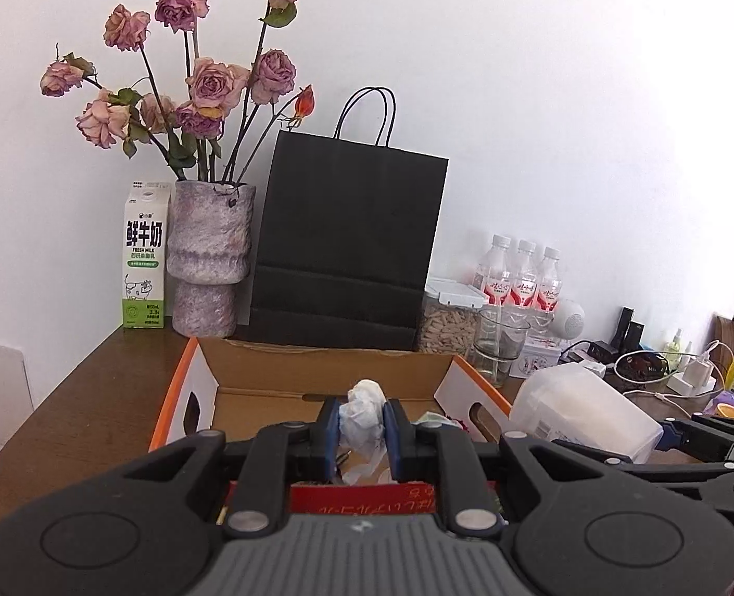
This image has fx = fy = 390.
(1) Give the depth of the point at column 182, row 220 relative to the camera.
A. 500 millimeters
B. 336 millimeters
C. 152 millimeters
D. 226 millimeters
Solution: A
(2) Depth reading at the point at column 61, row 376?
A. 457 millimeters
B. 642 millimeters
C. 326 millimeters
Solution: B
(3) Is the point at column 583, row 216 located more distant from the camera compared to the point at column 293, row 229?
A. No
B. Yes
Solution: B
(4) What depth would a depth sensor at the camera report for the point at column 520, row 81?
A. 295 millimeters
B. 1277 millimeters
C. 614 millimeters
D. 2656 millimeters
Solution: C
